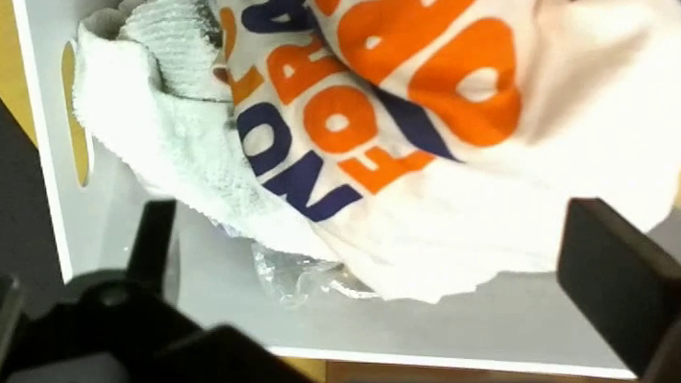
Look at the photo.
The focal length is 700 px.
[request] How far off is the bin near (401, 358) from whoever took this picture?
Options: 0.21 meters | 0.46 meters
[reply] 0.46 meters
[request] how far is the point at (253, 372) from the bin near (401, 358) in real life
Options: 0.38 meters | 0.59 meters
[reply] 0.38 meters
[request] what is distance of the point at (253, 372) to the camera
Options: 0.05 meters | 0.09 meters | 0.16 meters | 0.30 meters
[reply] 0.09 meters
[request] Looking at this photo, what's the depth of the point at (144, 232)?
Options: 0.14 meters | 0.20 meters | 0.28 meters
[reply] 0.14 meters
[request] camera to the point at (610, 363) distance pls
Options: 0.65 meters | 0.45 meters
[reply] 0.45 meters
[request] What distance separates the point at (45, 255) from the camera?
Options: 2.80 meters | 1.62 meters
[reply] 1.62 meters
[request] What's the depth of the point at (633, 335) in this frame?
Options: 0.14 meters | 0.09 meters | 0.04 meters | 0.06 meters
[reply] 0.14 meters
